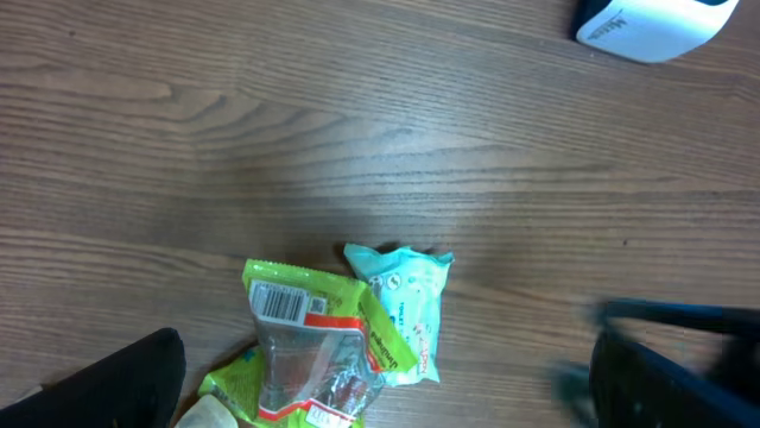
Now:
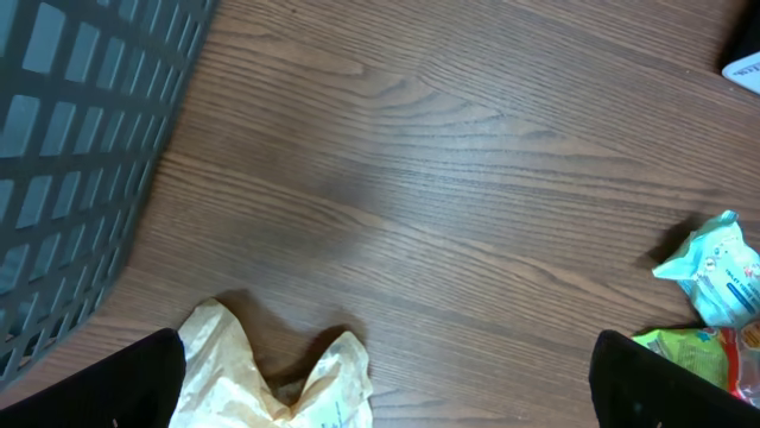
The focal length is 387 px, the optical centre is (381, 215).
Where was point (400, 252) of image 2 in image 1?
hidden
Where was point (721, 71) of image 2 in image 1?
[575, 37]
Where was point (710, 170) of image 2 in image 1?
[588, 144]
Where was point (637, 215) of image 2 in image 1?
[519, 206]
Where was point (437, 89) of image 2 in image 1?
[263, 101]
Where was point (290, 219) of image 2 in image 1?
[118, 275]
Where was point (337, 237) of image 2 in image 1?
[179, 286]
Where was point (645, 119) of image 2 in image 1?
[507, 99]
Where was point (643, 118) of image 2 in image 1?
[504, 98]
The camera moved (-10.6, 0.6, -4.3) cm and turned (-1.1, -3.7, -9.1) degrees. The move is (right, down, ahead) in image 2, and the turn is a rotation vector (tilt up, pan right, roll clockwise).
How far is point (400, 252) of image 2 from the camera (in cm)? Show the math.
Match in image 1: hidden, so can't triangulate
Depth by eye ≈ 36.4 cm
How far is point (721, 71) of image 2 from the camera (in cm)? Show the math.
Match in image 1: (575, 37)
Lens distortion: small
With the camera's turn undone = (575, 37) rotated by (1.1, 3.7, 9.1) degrees = (637, 58)
Parallax in x = 637 - 721 = -84 px
Pixels from centre = 637 - 381 = 256 px
Depth = (focal length * move right - pixels from centre * move ahead) / parallax = (387 * (-10.6) - 256 * (-4.3)) / (-84) = (-4102.2 - (-1100.8)) / (-84) = -3001.4 / (-84) = 35.7 cm
